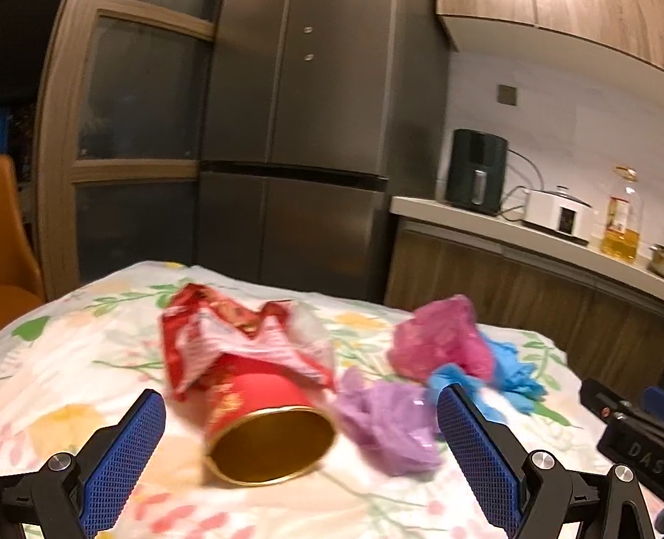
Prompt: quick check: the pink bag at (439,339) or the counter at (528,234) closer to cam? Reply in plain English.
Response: Of the pink bag at (439,339) and the counter at (528,234), the one in front from the camera's view is the pink bag.

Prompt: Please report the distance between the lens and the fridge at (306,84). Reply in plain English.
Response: The camera is separated from the fridge at (306,84) by 884 mm.

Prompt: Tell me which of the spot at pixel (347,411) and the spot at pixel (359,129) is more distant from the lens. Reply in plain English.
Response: Out of the spot at pixel (347,411) and the spot at pixel (359,129), the one further from the camera is the spot at pixel (359,129).

